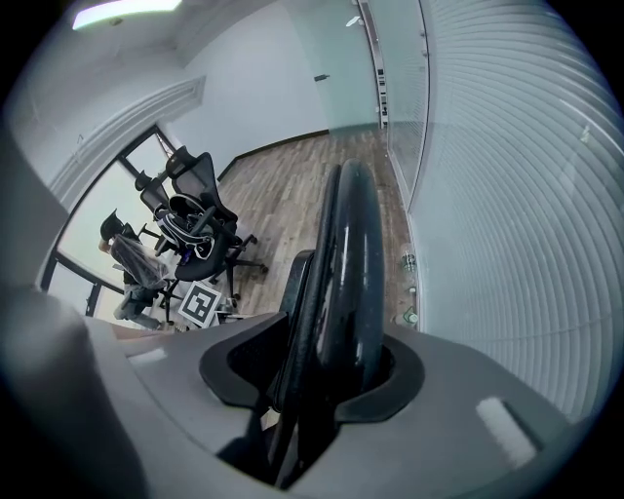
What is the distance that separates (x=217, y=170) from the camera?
253.8cm

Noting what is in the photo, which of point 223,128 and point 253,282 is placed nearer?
point 253,282

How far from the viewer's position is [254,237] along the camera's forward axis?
54.48 inches

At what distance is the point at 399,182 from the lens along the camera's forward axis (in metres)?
1.250

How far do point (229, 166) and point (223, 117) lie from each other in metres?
1.034

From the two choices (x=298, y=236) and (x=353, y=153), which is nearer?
(x=298, y=236)

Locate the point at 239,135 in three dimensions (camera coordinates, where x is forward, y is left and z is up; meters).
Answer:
(2.368, 1.448, 2.145)

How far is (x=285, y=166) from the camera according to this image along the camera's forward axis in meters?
2.049

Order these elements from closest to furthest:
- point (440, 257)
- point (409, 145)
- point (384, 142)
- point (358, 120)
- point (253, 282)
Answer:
1. point (440, 257)
2. point (409, 145)
3. point (253, 282)
4. point (384, 142)
5. point (358, 120)

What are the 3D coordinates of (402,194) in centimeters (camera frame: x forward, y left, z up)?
(119.2, -82.6, 45.2)

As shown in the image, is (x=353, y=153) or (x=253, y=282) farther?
(x=353, y=153)

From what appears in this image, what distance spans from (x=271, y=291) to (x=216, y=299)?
0.931 m

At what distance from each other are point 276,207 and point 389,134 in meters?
1.564

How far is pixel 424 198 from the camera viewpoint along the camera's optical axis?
73.0cm

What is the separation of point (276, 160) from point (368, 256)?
2.681 m

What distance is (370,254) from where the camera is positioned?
6.4 cm

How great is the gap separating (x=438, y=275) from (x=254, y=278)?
1.286 meters

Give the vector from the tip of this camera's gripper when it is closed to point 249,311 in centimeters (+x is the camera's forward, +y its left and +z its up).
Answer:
(96.2, 50.0, -49.4)

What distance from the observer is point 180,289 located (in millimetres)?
1350

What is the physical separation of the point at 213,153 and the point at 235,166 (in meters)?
0.548

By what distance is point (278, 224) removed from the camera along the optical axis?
145.4 cm

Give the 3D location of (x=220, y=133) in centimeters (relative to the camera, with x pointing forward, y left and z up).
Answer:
(227.2, 184.5, 223.7)

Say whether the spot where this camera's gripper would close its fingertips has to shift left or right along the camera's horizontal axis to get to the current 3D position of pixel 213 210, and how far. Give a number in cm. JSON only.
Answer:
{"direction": "left", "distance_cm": 56.0}

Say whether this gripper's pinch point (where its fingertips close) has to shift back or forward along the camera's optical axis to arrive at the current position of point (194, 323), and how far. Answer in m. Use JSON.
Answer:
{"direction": "forward", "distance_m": 0.095}

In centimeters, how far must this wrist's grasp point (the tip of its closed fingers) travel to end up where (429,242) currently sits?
89.3

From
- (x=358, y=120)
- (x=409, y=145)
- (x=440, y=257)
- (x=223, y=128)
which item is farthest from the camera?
(x=223, y=128)

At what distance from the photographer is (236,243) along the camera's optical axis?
979 millimetres
